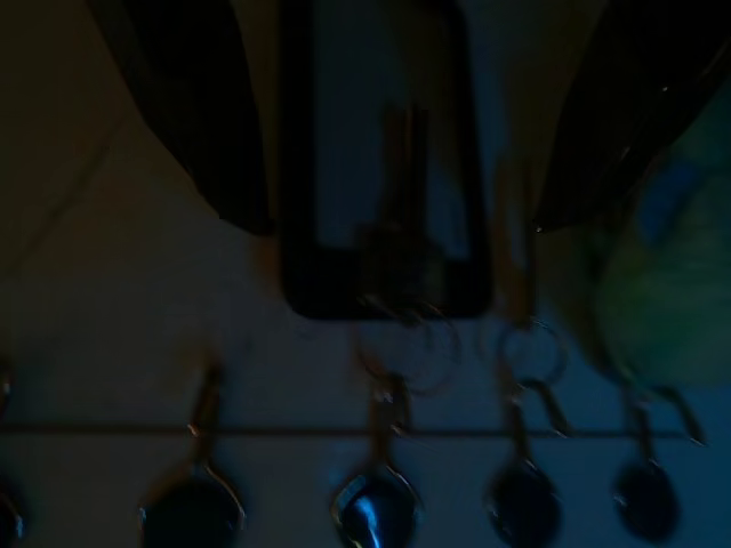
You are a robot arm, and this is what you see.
Given the surface at (683,352) and the surface at (424,187), return the one farther from the camera. Answer: the surface at (424,187)
Under 4.8 centimetres from the camera, the surface at (208,355)? Answer: no
Can you estimate how far the surface at (683,352) is from the surface at (208,355)? (Unit: centimeters) No need to be exact. Answer: 11 centimetres
